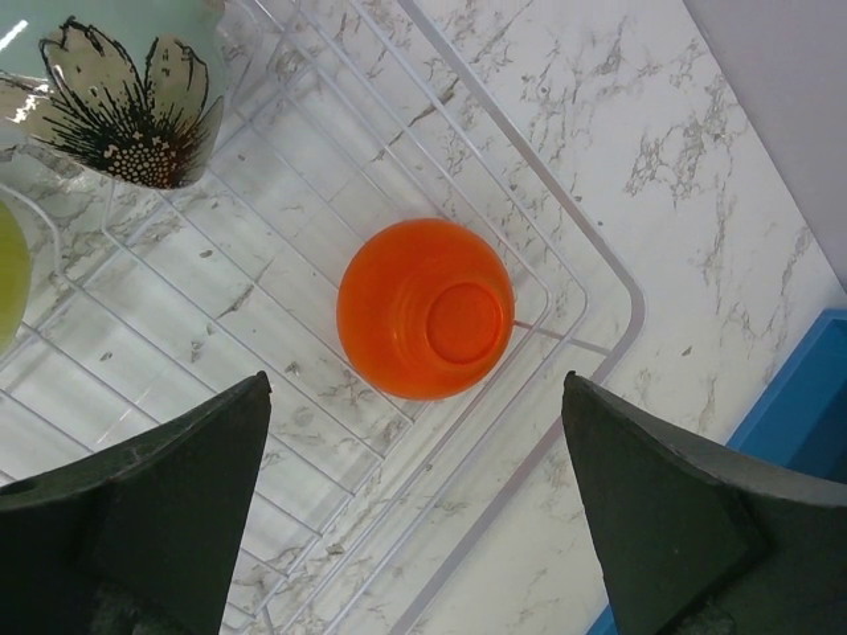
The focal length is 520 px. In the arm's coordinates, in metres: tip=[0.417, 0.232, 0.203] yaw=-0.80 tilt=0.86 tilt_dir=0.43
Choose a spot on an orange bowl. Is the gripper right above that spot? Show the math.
Orange bowl: pixel (425, 316)
Going straight down, the gripper lands at: (309, 334)
Error right in the image ≈ 0.045 m
Error up in the image ≈ 0.015 m
Image right, in the arm's axes = (cos(yaw), sin(yaw)) = (cos(-0.80), sin(-0.80)) = (0.697, -0.717)
Image up, in the arm's axes = (-sin(yaw), cos(yaw)) = (0.717, 0.697)
Move = error right * image right + error up * image up = 0.045 * (0.697, -0.717) + 0.015 * (0.717, 0.697) = (0.042, -0.022) m
Goal = tip + move = (0.417, 0.232) + (0.042, -0.022) = (0.459, 0.210) m
Distance to move = sqrt(0.042^2 + (-0.022)^2) = 0.047 m
Lined up (within 0.02 m)? 0.047 >= 0.02, so no
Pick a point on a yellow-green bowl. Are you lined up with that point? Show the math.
Yellow-green bowl: pixel (21, 271)
Going straight down, the gripper lands at: (309, 334)
Error right in the image ≈ -0.129 m
Error up in the image ≈ 0.036 m
Image right, in the arm's axes = (cos(yaw), sin(yaw)) = (cos(-0.80), sin(-0.80)) = (0.697, -0.717)
Image up, in the arm's axes = (-sin(yaw), cos(yaw)) = (0.717, 0.697)
Move = error right * image right + error up * image up = -0.129 * (0.697, -0.717) + 0.036 * (0.717, 0.697) = (-0.064, 0.118) m
Goal = tip + move = (0.417, 0.232) + (-0.064, 0.118) = (0.353, 0.350) m
Distance to move = sqrt((-0.064)^2 + 0.118^2) = 0.134 m
Lined up (within 0.02 m)? 0.134 >= 0.02, so no
